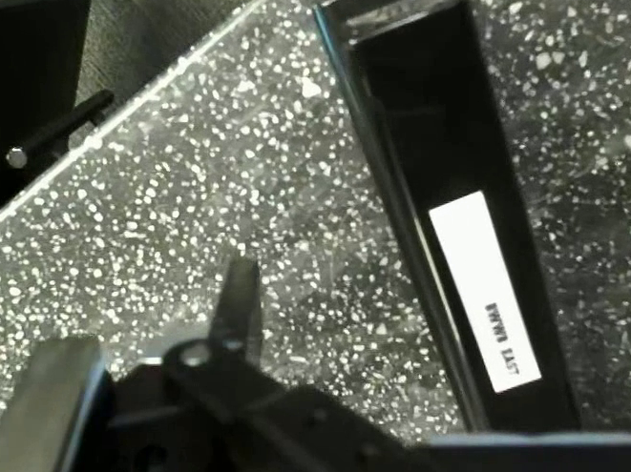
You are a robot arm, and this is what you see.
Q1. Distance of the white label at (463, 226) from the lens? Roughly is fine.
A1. 17 centimetres

